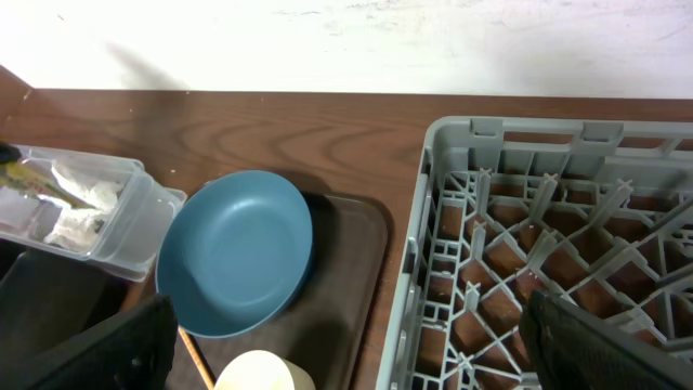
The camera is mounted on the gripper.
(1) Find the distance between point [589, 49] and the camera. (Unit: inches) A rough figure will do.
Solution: 15
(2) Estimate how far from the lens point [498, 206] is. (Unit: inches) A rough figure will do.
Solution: 15
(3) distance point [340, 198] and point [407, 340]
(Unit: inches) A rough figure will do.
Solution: 8
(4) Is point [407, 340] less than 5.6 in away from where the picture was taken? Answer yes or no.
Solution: No
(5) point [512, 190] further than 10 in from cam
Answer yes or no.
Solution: Yes
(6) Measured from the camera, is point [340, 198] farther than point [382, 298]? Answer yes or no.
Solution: Yes
